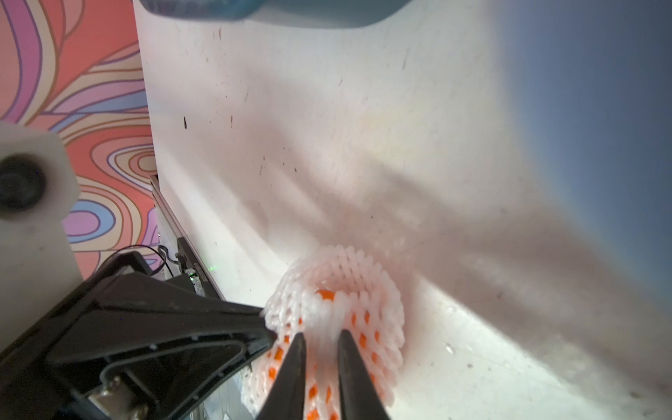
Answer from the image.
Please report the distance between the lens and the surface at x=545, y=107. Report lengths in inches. It's about 2.7 in away.
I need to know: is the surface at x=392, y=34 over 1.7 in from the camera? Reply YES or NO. YES
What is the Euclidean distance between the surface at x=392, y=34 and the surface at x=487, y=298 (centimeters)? Looks like 10.4 cm.
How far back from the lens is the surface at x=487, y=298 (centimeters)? The surface at x=487, y=298 sits about 9.2 cm away.
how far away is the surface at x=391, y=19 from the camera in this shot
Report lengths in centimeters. 9.2 cm from the camera.
